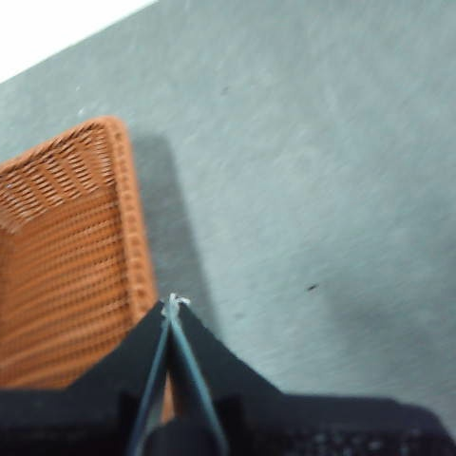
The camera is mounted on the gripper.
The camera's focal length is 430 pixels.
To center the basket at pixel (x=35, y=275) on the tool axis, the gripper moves 12.1 cm to the left and 10.4 cm down.
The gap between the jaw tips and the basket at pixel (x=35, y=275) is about 27.2 cm.
